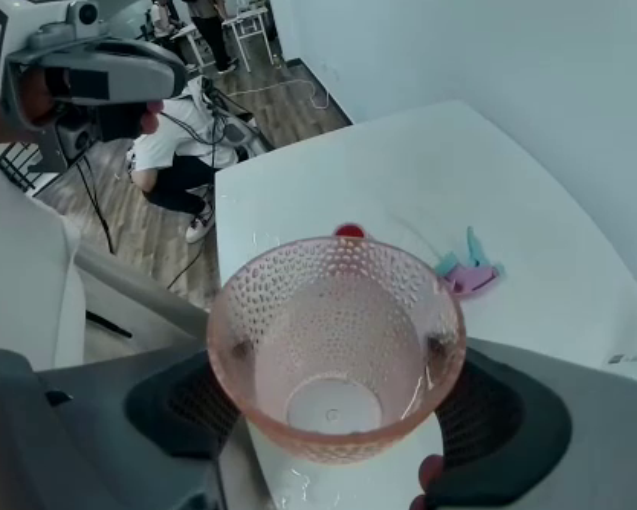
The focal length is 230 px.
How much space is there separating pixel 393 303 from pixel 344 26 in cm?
155.1

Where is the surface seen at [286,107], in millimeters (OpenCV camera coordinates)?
(-331, -1392, 1936)

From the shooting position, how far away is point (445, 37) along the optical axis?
407mm

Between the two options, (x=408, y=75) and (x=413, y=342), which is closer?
(x=413, y=342)

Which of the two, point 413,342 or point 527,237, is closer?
point 413,342

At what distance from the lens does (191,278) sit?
128.5 centimetres

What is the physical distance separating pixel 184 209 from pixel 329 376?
1.401 m

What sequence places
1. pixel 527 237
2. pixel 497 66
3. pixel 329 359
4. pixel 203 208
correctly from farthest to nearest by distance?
1. pixel 203 208
2. pixel 497 66
3. pixel 527 237
4. pixel 329 359

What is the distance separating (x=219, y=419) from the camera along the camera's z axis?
0.240ft

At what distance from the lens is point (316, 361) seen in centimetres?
10.4

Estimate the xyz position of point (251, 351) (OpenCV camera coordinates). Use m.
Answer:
(-0.026, 0.038, 0.087)

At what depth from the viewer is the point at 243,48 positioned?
2.563 meters

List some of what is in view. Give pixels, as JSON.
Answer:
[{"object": "clear pink dimpled cup", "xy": [332, 347]}]

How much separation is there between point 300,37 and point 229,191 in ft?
9.286

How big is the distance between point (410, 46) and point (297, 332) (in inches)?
36.33

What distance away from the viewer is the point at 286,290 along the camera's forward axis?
0.093m

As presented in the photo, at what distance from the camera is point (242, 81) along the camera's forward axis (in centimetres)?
247.6

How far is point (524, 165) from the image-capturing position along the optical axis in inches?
12.52
